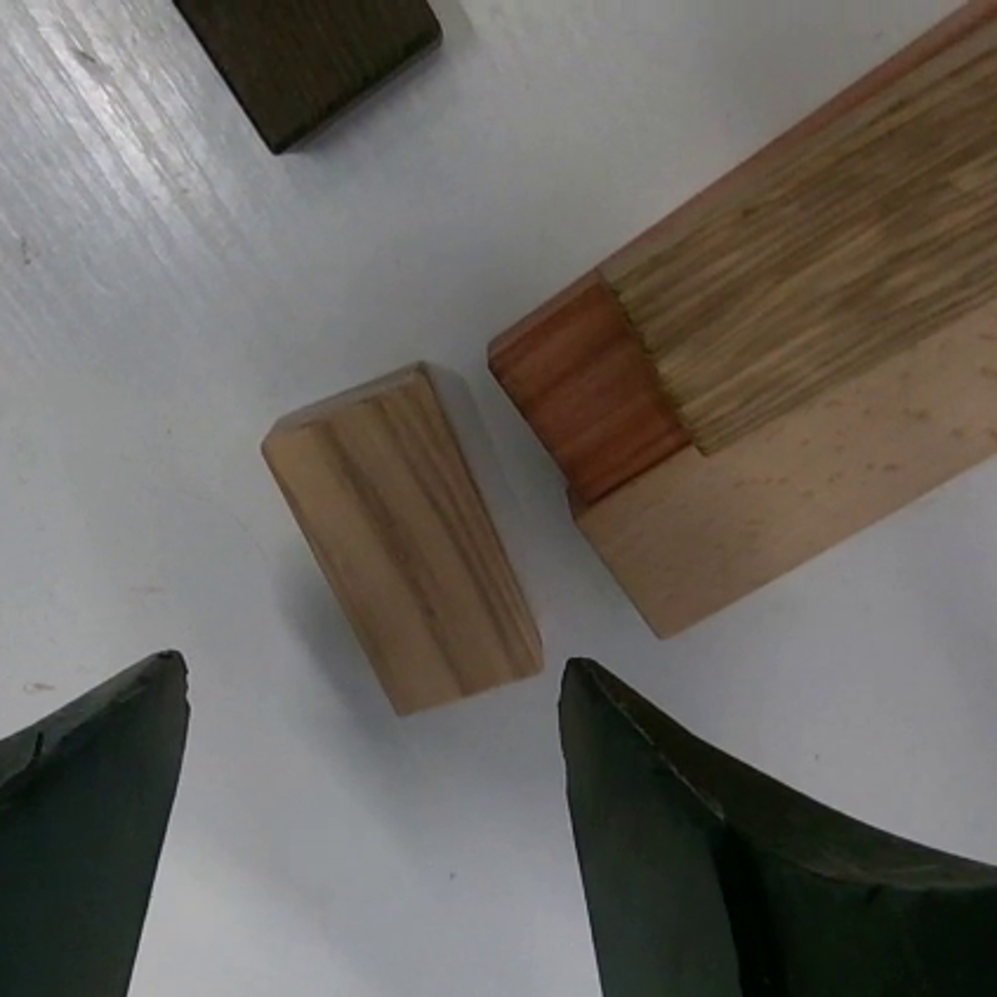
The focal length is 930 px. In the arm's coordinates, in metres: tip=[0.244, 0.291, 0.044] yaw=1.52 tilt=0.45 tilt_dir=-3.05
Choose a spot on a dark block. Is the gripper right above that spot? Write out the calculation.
Dark block: at (298, 60)
Spot straight below the gripper: (380, 623)
Error right in the image ≈ -0.011 m
Error up in the image ≈ 0.089 m
Image right, in the arm's axes = (cos(yaw), sin(yaw)) = (cos(1.52), sin(1.52)) = (0.051, 0.999)
Image up, in the arm's axes = (-sin(yaw), cos(yaw)) = (-0.999, 0.051)
Move = error right × image right + error up × image up = -0.011 × (0.051, 0.999) + 0.089 × (-0.999, 0.051) = (-0.089, -0.006) m
Target = tip + move = (0.244, 0.291) + (-0.089, -0.006) = (0.155, 0.285) m
Length of the move = √((-0.089)² + (-0.006)²) = 0.089 m
Lined up (within 0.02 m)? 0.089 ≥ 0.02, so no
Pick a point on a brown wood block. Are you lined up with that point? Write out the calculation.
Brown wood block: at (371, 470)
Spot straight below the gripper: (380, 623)
Error right in the image ≈ -0.001 m
Error up in the image ≈ 0.028 m
Image right, in the arm's axes = (cos(yaw), sin(yaw)) = (cos(1.52), sin(1.52)) = (0.051, 0.999)
Image up, in the arm's axes = (-sin(yaw), cos(yaw)) = (-0.999, 0.051)
Move = error right × image right + error up × image up = -0.001 × (0.051, 0.999) + 0.028 × (-0.999, 0.051) = (-0.028, 0.000) m
Target = tip + move = (0.244, 0.291) + (-0.028, 0.000) = (0.216, 0.291) m
Length of the move = √((-0.028)² + 0.000²) = 0.028 m
Lined up (within 0.02 m)? 0.028 ≥ 0.02, so no
